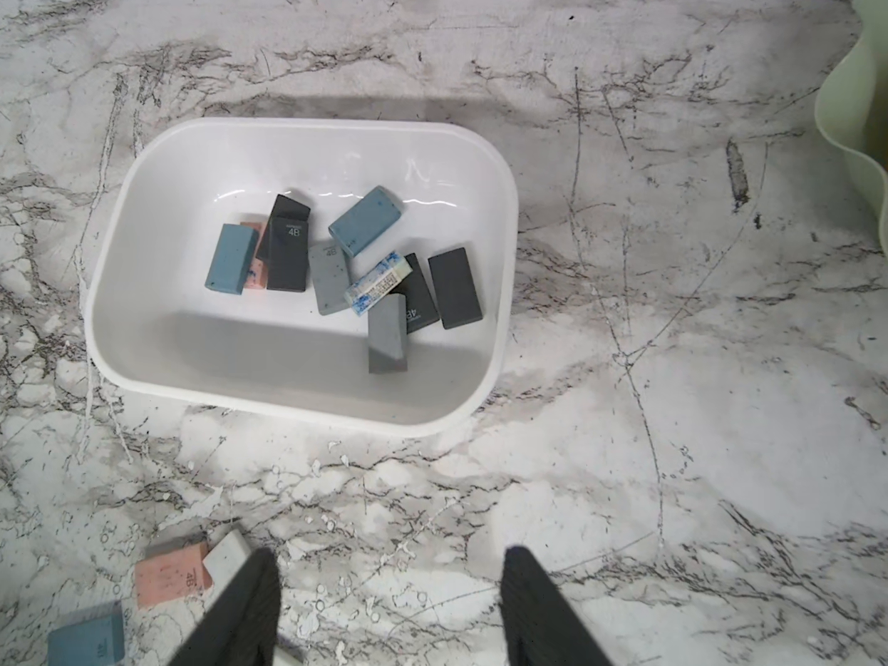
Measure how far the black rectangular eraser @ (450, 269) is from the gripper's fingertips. 230 millimeters
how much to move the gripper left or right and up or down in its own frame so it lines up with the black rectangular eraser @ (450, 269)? 35 millimeters to the right, 30 millimeters down
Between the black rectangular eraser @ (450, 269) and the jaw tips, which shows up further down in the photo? the jaw tips
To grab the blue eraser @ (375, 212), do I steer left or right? left
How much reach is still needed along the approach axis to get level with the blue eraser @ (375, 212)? 256 millimeters
